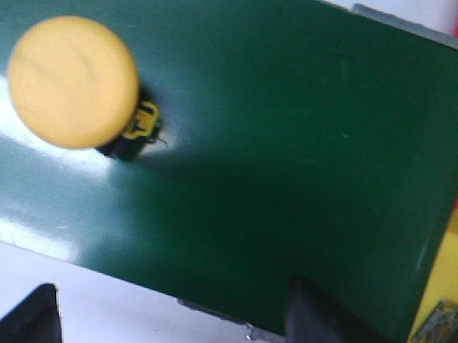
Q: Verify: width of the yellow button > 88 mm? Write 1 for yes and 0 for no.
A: 0
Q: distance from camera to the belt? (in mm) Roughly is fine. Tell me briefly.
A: Around 210 mm.
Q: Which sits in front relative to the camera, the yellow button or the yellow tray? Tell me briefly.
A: Closer: the yellow button
